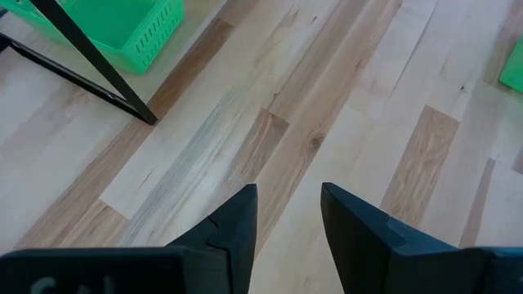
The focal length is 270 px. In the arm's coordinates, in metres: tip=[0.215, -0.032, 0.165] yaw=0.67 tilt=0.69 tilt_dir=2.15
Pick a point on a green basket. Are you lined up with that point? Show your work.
Green basket: at (115, 19)
Going straight down, the gripper lands at: (262, 224)
Error right in the picture ≈ -0.180 m
Error up in the picture ≈ 0.238 m
Picture right, in the arm's axes = (cos(yaw), sin(yaw)) = (cos(0.67), sin(0.67)) = (0.784, 0.621)
Picture up, in the arm's axes = (-sin(yaw), cos(yaw)) = (-0.621, 0.784)
Move = error right · picture right + error up · picture up = -0.180 · (0.784, 0.621) + 0.238 · (-0.621, 0.784) = (-0.289, 0.075) m
Goal = tip + move = (0.215, -0.032) + (-0.289, 0.075) = (-0.074, 0.043) m
Distance to move = √((-0.289)² + 0.075²) = 0.299 m
Lined up (within 0.02 m)? 0.299 ≥ 0.02, so no
